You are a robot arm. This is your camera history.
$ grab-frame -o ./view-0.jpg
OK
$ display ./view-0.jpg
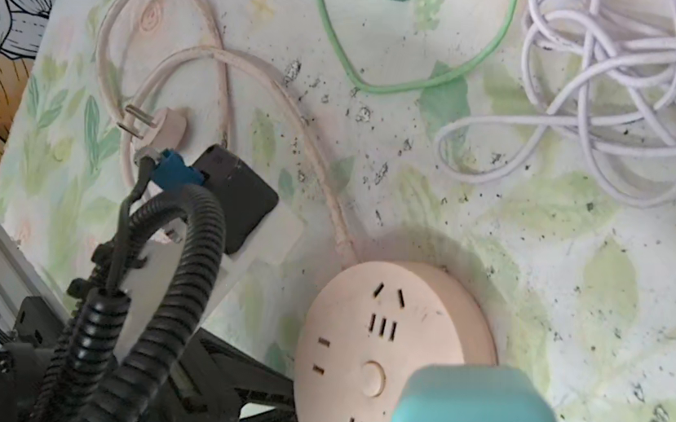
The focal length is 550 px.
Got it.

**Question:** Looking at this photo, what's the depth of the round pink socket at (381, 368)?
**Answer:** 25.4 centimeters.

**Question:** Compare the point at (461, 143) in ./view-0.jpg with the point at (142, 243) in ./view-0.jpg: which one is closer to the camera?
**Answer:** The point at (142, 243) in ./view-0.jpg.

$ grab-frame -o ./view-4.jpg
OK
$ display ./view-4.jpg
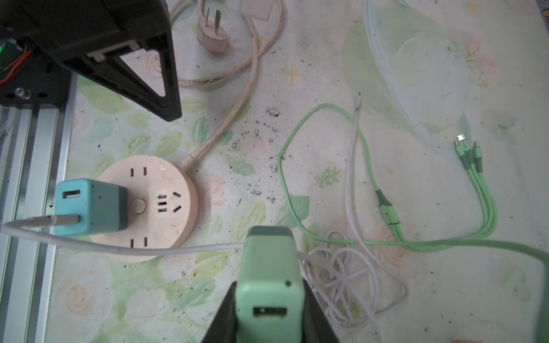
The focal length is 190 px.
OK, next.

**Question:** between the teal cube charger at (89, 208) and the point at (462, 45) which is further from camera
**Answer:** The point at (462, 45).

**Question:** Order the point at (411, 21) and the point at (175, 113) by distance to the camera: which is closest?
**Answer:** The point at (175, 113).

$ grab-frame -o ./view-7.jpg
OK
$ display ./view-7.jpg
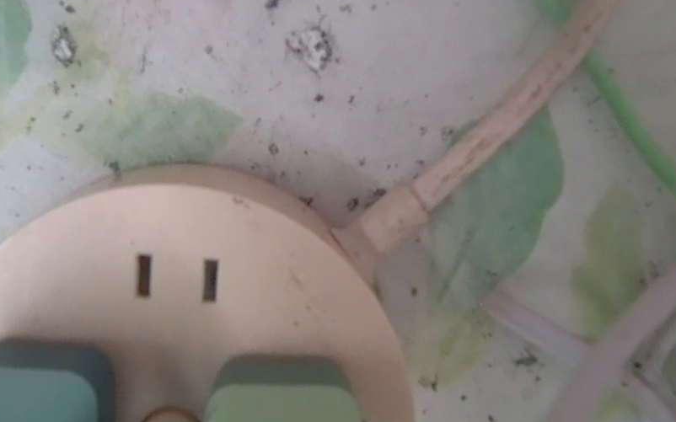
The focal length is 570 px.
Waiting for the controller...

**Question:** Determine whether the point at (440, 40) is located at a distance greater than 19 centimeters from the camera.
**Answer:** No.

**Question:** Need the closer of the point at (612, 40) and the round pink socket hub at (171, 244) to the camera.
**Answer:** The round pink socket hub at (171, 244).

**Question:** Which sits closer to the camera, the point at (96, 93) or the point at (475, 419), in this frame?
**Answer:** The point at (96, 93).

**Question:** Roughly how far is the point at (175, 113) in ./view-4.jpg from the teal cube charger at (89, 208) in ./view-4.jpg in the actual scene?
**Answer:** 9.6 centimeters.

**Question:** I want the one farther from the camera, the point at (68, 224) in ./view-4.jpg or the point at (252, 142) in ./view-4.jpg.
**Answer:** The point at (252, 142) in ./view-4.jpg.

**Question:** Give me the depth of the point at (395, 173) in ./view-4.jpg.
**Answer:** 24.8 centimeters.

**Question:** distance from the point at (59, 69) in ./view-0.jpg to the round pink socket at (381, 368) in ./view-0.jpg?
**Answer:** 47.3 centimeters.

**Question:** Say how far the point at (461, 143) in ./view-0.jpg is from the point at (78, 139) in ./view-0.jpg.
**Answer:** 39.2 centimeters.

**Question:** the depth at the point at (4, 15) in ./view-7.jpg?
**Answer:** 12.0 centimeters.

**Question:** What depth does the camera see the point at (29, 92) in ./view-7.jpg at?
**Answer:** 12.3 centimeters.

